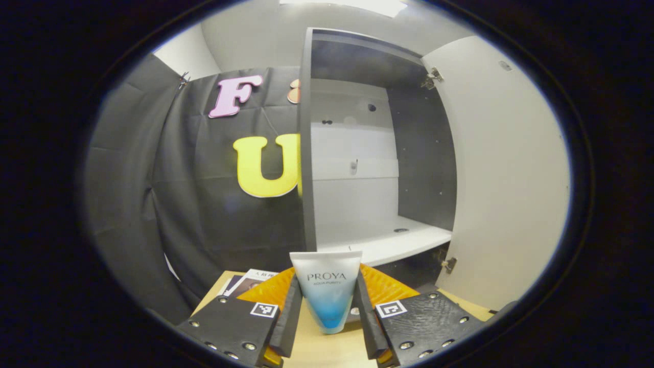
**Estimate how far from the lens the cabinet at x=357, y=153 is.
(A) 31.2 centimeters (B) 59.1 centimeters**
B

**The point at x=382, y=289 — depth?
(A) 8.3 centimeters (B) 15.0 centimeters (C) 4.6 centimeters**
A

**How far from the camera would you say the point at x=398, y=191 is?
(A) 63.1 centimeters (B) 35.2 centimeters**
A

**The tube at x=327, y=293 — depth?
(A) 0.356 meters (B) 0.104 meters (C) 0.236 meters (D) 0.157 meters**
B

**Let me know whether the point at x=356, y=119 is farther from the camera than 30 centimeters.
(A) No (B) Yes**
B

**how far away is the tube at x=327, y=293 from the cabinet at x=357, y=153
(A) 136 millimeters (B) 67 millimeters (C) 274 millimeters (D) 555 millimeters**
D

